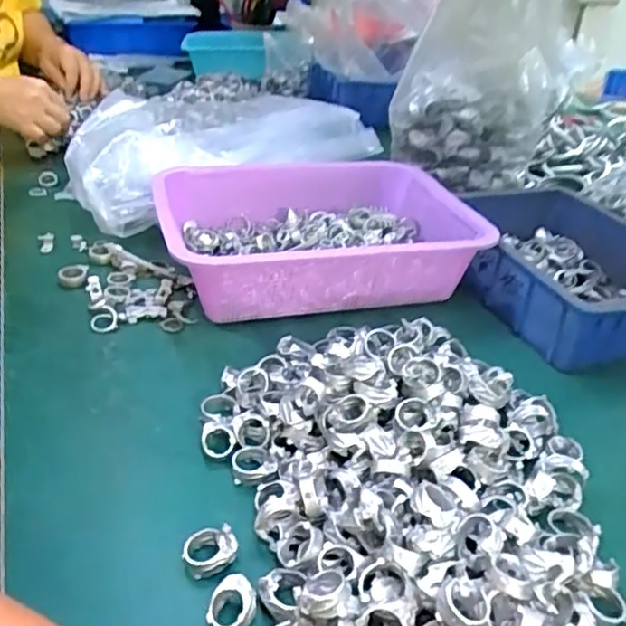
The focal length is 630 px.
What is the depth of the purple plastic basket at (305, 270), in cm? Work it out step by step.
Edge pixels: (166, 247), (498, 234)
Real size: about 33.9 cm
Apparent size = sqrt((498 - 166)^2 + (247 - 234)^2) = 332 px
Distance from the camera = focal length * real size / apparent size = 630 * 33.9 / 332 = 64.3 cm
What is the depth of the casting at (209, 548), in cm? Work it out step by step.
Edge pixels: (184, 563), (237, 539)
Real size: about 3.3 cm
Apparent size = sqrt((237 - 184)^2 + (563 - 539)^2) = 58 px
Distance from the camera = focal length * real size / apparent size = 630 * 3.3 / 58 = 35.8 cm
